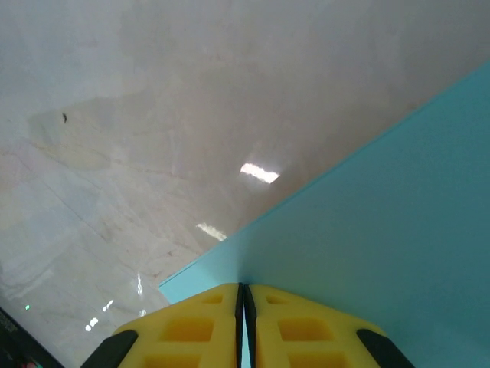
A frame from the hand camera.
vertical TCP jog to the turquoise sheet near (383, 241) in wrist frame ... Up 35 millimeters.
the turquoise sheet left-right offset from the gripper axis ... Right 28 millimeters.
